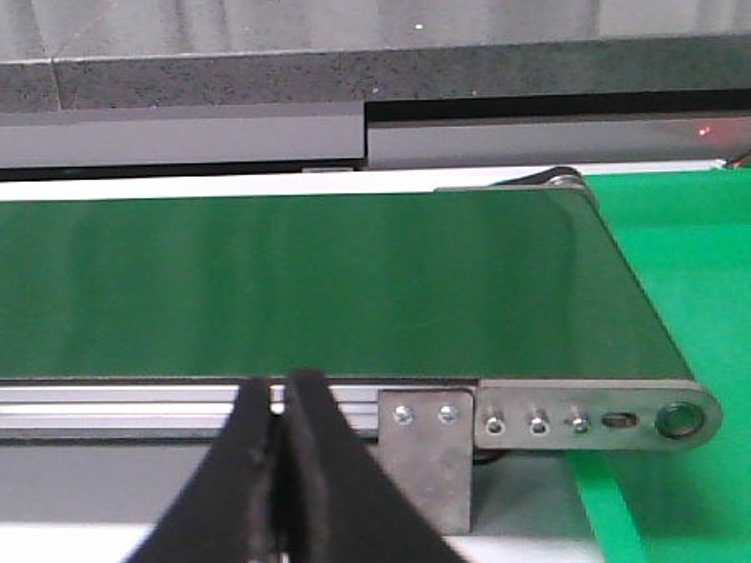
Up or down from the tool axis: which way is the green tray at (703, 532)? down
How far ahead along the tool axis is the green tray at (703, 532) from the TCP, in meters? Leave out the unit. 0.15
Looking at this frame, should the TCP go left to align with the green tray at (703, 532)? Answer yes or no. No.
